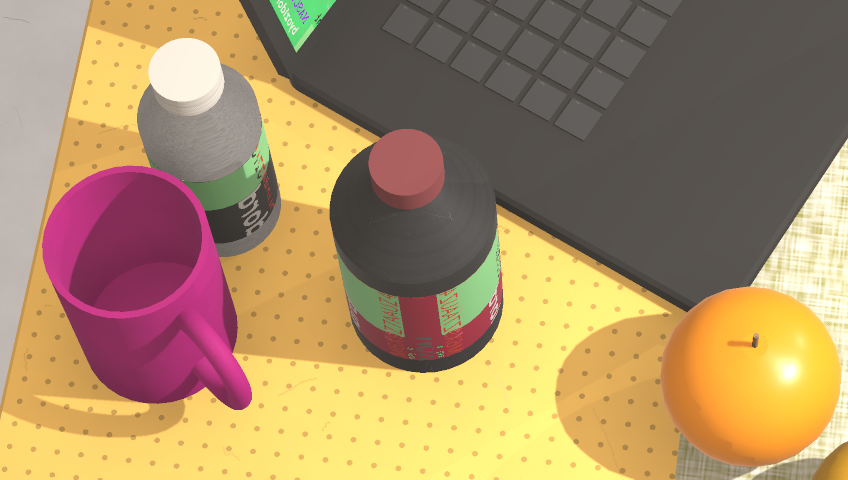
From where the picture was taken, the mug @ <137, 265> is about 1207 millimeters away.
The range from the camera to the bottle @ <211, 142> is 1122 millimeters.
The photo places the spot at pixel <468, 319> at a depth of 1145 millimeters.
The camera sees the spot at pixel <469, 443> at a depth of 1167 millimeters.
